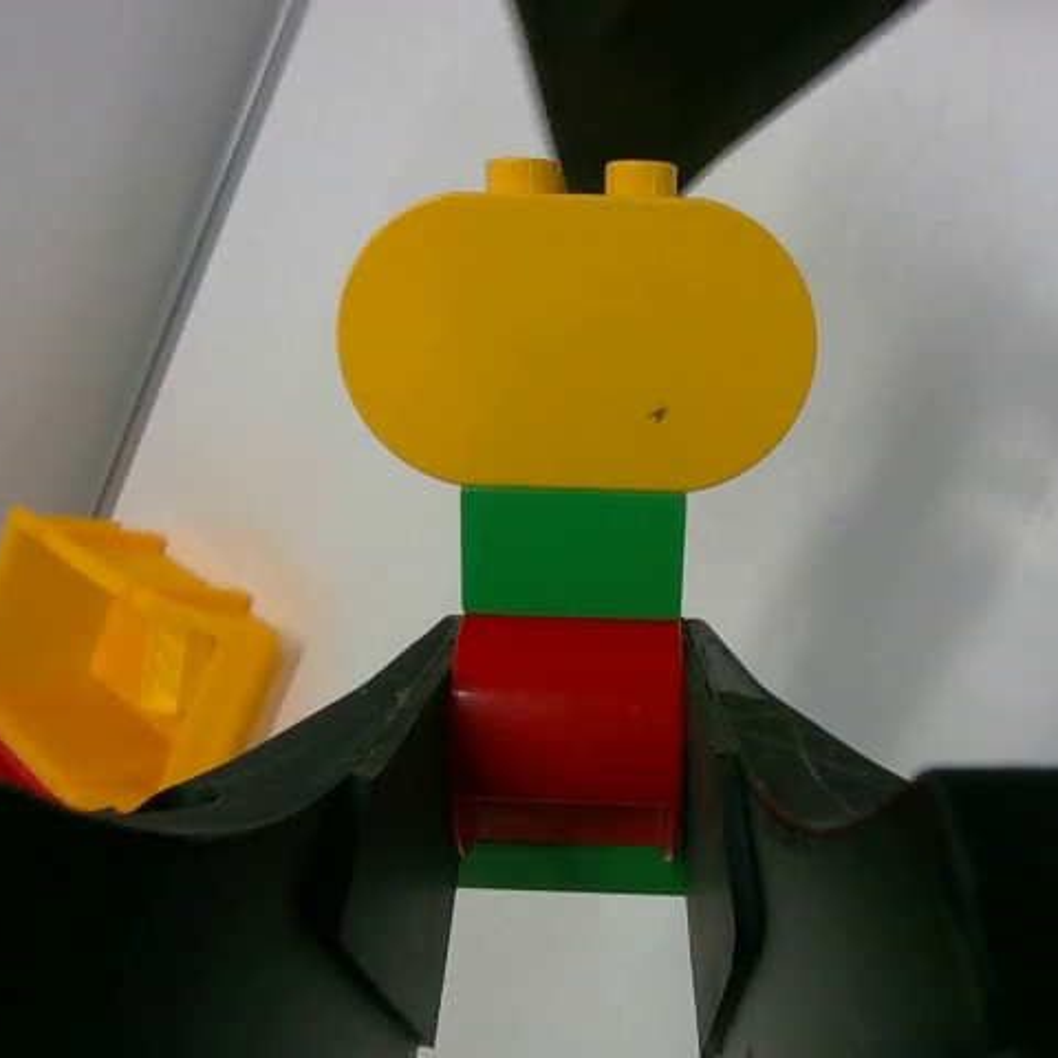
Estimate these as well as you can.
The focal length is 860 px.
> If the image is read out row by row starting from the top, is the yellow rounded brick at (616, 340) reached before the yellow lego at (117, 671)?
yes
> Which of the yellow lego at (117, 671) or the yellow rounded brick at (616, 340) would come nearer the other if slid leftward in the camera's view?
the yellow rounded brick
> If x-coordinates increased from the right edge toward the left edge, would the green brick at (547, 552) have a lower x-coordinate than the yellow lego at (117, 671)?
yes
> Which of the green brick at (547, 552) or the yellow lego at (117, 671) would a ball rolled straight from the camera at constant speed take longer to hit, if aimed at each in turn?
the yellow lego
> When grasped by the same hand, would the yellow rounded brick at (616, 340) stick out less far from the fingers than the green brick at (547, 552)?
no
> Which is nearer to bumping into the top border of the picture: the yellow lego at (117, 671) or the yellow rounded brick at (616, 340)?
the yellow rounded brick
